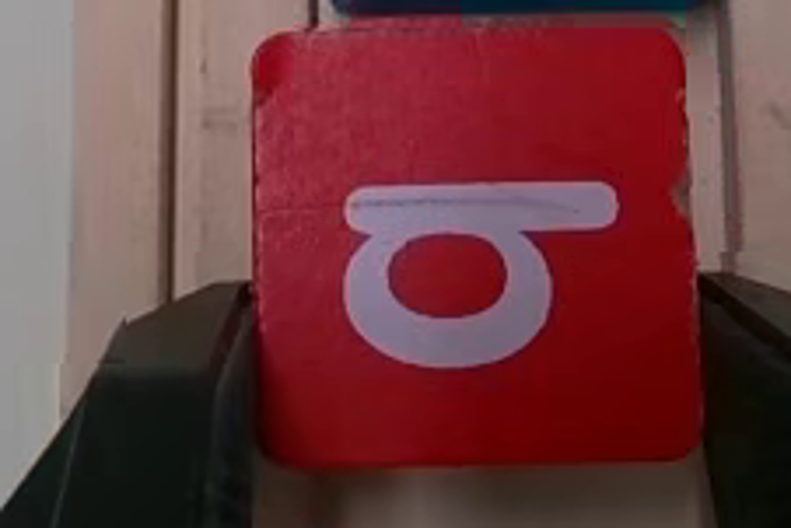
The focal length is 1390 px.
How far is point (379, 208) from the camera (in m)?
0.090
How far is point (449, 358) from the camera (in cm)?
8.8
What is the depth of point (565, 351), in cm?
8.8
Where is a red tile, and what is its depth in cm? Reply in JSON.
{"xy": [477, 291], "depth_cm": 8.9}
